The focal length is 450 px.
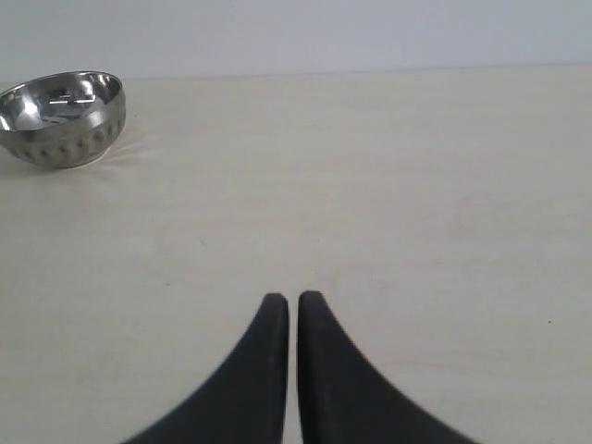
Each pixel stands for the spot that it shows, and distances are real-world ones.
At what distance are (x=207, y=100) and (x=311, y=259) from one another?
0.328 meters

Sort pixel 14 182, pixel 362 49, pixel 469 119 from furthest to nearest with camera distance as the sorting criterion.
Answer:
pixel 362 49, pixel 469 119, pixel 14 182

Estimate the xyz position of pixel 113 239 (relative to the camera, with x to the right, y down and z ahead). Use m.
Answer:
(-0.155, 0.030, 0.392)

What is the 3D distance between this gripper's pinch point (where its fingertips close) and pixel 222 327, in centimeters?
20.5

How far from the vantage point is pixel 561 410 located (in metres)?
0.256

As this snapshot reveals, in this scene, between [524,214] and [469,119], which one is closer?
[524,214]

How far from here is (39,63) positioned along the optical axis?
2.182 feet

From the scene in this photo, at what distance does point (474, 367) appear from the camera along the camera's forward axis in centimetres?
27.9

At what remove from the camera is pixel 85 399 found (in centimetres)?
27.7

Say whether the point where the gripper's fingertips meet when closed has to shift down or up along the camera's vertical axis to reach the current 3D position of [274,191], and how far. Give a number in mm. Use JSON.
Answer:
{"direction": "up", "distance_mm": 44}

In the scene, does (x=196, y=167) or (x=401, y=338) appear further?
(x=196, y=167)

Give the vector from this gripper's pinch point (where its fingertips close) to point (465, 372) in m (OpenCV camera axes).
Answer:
(0.104, 0.070, 0.157)

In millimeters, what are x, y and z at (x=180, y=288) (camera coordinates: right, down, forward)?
(-85, 63, 343)

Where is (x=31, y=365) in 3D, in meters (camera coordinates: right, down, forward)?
(-0.170, 0.105, 0.298)

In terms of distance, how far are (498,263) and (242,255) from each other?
0.196 metres

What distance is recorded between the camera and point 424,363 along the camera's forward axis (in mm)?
283

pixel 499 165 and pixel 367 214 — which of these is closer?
pixel 367 214

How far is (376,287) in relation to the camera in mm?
333

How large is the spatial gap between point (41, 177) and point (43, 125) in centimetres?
5.9

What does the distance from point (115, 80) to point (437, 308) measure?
1.288ft

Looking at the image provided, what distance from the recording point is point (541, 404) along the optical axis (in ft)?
0.850

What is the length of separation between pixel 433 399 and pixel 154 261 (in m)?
0.228

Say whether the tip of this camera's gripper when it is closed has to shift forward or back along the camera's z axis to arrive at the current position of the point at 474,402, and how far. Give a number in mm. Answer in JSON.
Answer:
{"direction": "forward", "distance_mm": 142}

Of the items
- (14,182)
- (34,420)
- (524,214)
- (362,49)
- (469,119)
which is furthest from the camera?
(362,49)

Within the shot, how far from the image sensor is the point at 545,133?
0.488 m

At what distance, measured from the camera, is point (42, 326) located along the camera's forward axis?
32.2cm

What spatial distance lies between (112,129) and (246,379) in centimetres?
43.8
